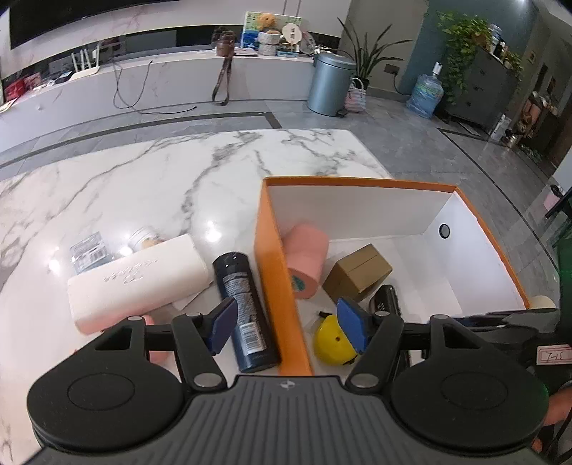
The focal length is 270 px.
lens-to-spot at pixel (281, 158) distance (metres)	0.49
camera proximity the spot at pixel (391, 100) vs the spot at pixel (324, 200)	spot at pixel (324, 200)
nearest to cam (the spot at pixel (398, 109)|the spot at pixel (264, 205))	spot at pixel (264, 205)
